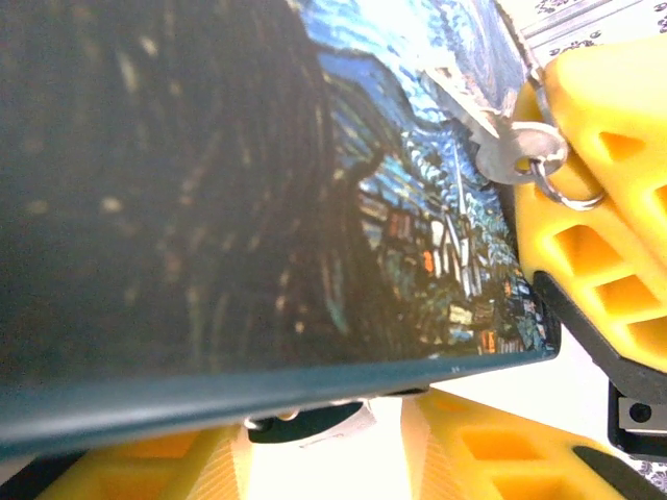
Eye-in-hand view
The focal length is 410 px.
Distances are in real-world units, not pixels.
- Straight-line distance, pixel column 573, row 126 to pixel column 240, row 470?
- 3.5 inches.
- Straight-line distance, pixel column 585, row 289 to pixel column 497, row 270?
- 0.8 inches.
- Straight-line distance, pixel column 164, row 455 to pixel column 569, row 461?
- 2.4 inches.
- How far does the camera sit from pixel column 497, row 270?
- 3.3 inches.
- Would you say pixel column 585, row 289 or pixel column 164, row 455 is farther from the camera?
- Pixel column 585, row 289.
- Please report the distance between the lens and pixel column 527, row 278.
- 3.7 inches.
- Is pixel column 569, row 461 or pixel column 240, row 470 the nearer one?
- Pixel column 569, row 461.
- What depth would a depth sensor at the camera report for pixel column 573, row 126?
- 2.7 inches.
